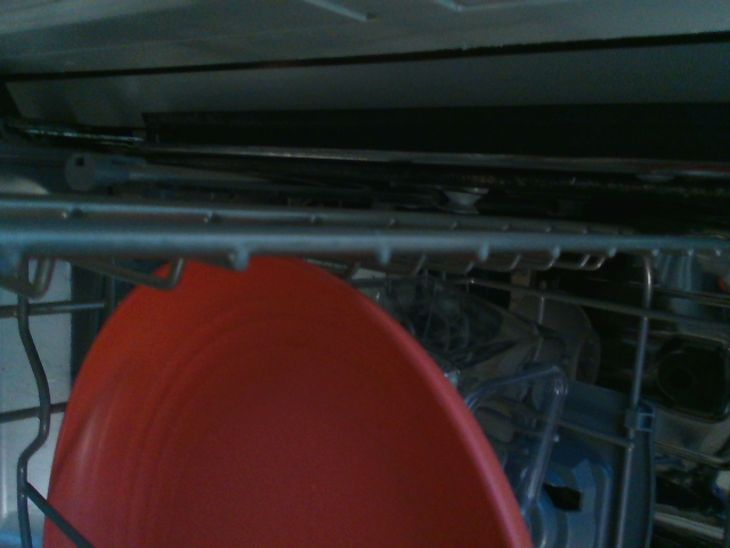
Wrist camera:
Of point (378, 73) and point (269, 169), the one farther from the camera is point (269, 169).
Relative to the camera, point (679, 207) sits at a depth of 34 cm.
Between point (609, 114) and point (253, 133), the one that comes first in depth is point (609, 114).
